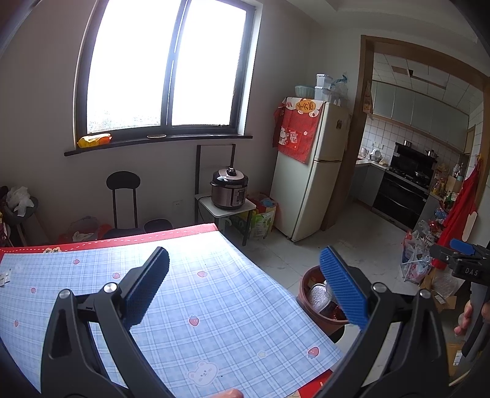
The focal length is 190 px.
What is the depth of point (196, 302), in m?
0.42
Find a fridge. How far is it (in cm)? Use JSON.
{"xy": [302, 189], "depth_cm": 166.2}
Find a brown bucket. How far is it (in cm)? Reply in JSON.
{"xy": [329, 325], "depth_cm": 42.8}
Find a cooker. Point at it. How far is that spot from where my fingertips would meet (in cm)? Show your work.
Where the fingertips would meet: pixel (244, 245), depth ~ 13.1 cm
Cooker: pixel (228, 184), depth ~ 133.9 cm
Ahead = object depth - fingertip depth = 133.9 - 13.1 = 120.8 cm
Right of the fingertips ~ -11.6 cm
Down from the fingertips ~ -12.1 cm
Straight-line distance = sqrt(ahead**2 + right**2 + down**2) = sqrt(120.8**2 + (-11.6)**2 + (-12.1)**2) = 122.0 cm
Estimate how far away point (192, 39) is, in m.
1.10
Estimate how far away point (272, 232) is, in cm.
199.2
